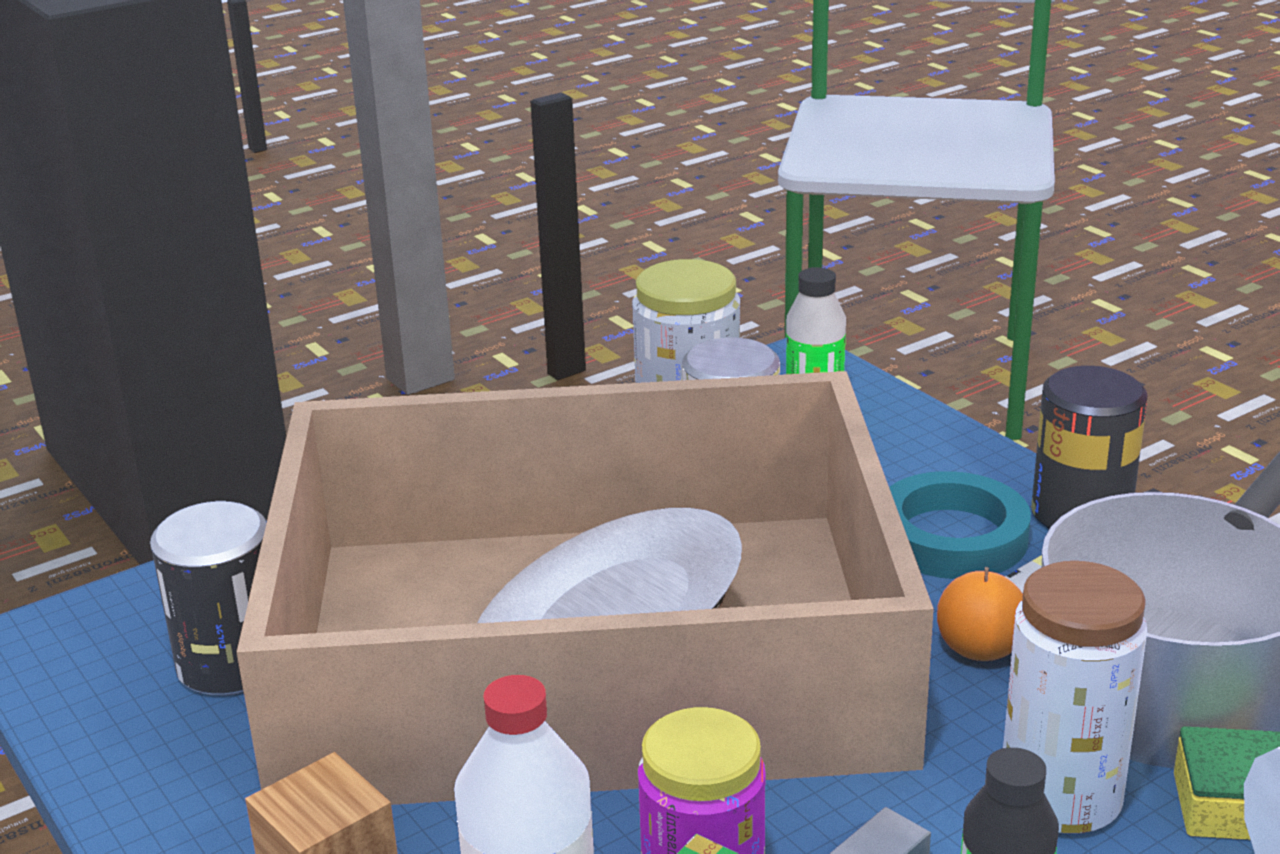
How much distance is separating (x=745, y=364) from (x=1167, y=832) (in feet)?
1.528

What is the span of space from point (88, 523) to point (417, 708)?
6.358ft

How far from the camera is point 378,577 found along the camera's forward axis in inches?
49.36

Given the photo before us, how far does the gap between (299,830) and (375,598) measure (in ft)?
0.998

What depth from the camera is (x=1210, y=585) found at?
116.5 cm

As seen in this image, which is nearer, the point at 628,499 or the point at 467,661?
the point at 467,661

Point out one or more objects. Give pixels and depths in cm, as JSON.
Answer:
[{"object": "jar", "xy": [701, 783], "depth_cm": 90.4}]

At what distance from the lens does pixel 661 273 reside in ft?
4.613

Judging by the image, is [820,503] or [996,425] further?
[996,425]

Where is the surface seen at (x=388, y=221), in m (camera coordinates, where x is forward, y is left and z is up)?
(2.974, 0.433, 0.354)

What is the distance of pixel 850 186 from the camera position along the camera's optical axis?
276.6cm

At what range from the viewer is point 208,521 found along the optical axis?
3.692 ft

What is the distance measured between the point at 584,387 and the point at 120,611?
36.7cm

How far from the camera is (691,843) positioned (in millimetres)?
885

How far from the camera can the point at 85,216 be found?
2.316m

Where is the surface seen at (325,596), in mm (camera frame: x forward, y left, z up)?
(1235, 225, -121)

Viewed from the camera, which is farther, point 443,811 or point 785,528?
point 785,528

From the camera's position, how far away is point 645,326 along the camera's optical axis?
1386 millimetres
